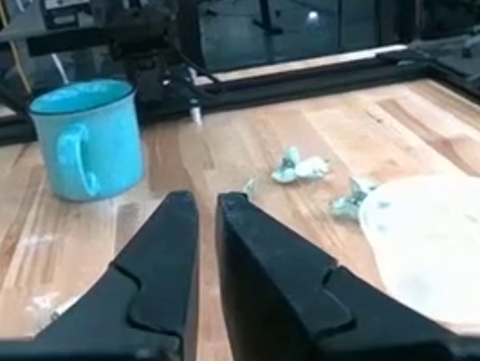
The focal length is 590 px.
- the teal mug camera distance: 532 millimetres
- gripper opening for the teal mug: 95 millimetres
